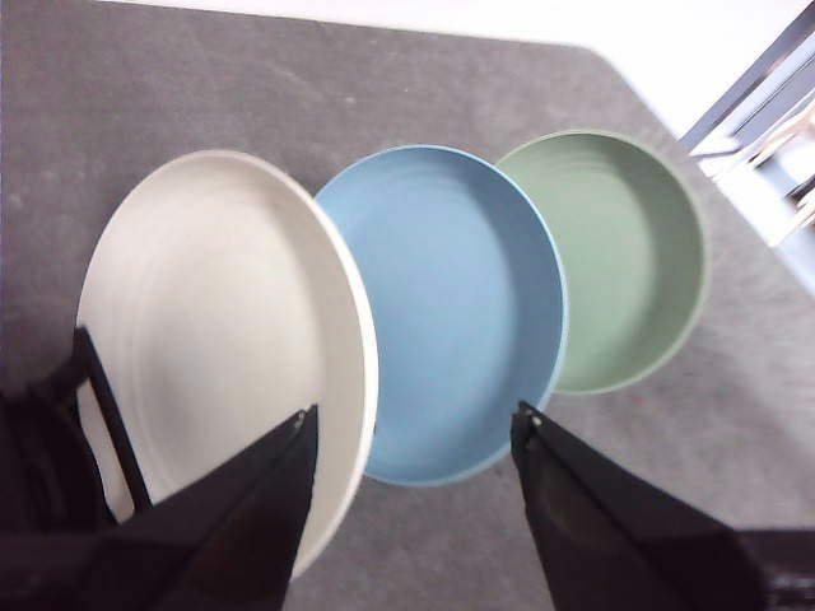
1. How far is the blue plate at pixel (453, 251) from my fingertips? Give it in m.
Approximately 0.231 m.
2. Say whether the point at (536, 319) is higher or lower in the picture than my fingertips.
Higher.
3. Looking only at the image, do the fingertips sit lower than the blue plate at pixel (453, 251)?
Yes.
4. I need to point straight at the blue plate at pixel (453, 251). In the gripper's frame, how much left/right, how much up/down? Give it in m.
Right: 0.022 m; down: 0.021 m.
